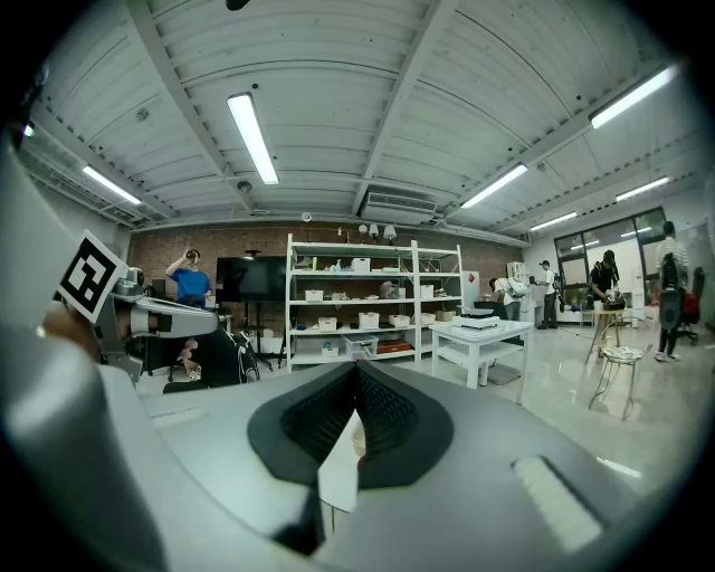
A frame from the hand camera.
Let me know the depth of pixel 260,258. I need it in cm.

Maybe 245.8 centimetres.

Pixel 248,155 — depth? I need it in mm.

The depth is 1747 millimetres.

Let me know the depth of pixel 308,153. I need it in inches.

I'd estimate 74.4 inches.

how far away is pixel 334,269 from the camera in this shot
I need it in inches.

The camera is 97.8 inches from pixel 334,269.

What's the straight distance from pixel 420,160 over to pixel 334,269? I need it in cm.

~201.3 centimetres

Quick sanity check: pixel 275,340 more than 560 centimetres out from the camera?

No.

